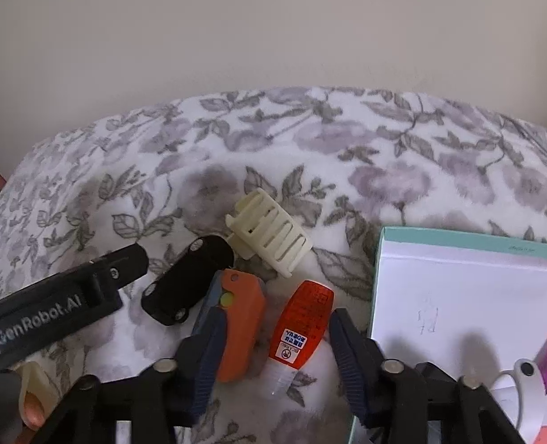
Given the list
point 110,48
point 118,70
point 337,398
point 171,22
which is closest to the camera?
point 337,398

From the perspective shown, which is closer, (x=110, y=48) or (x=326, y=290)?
(x=326, y=290)

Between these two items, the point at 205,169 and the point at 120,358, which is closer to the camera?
the point at 120,358

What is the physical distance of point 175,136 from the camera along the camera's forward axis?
31.7 centimetres

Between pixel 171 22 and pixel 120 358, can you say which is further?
pixel 171 22

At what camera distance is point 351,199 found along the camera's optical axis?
0.210m

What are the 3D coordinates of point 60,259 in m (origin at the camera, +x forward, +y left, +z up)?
(0.250, 0.251, -0.038)

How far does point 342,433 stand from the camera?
0.121 meters

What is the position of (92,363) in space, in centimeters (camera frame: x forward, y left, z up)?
(17.3, 15.5, -11.7)

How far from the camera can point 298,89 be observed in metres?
0.317

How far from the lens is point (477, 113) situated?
24.4 cm

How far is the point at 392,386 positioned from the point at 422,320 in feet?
0.330

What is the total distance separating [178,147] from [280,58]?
0.172 meters

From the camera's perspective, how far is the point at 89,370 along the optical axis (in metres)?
0.170

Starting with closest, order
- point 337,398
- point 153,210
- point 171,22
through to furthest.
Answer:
1. point 337,398
2. point 153,210
3. point 171,22

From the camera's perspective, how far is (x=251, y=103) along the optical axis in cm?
32.1

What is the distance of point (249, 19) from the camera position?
0.898 ft

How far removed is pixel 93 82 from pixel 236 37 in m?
0.304

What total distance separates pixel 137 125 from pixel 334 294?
37.0 cm

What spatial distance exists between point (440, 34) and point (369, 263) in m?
0.285

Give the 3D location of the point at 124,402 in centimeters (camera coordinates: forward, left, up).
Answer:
(6.1, 4.6, -5.3)

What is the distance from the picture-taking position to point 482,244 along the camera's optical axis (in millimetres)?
145

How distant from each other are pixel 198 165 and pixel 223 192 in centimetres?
5.1
